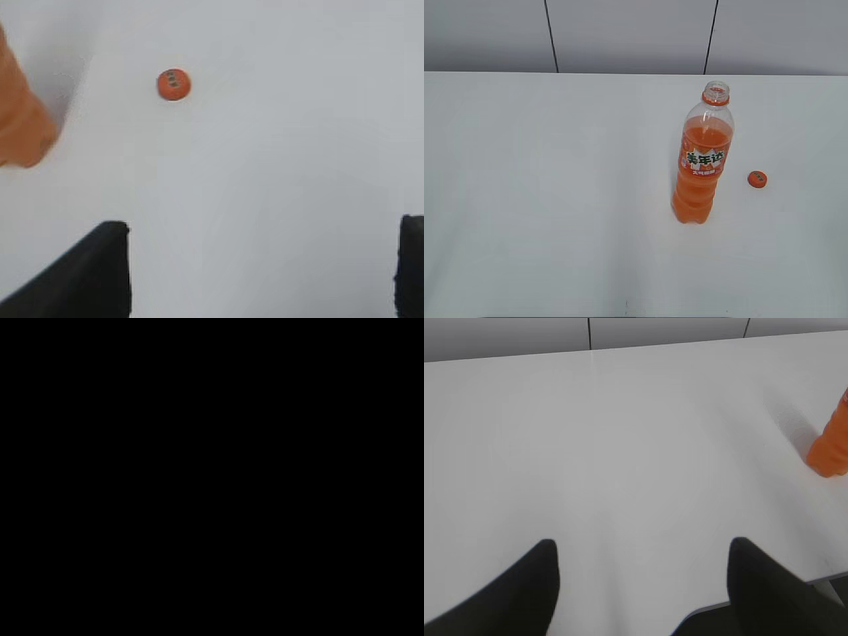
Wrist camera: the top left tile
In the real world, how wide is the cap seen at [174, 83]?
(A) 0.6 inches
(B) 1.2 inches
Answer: (B)
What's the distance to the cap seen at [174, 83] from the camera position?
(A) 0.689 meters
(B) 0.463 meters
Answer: (B)
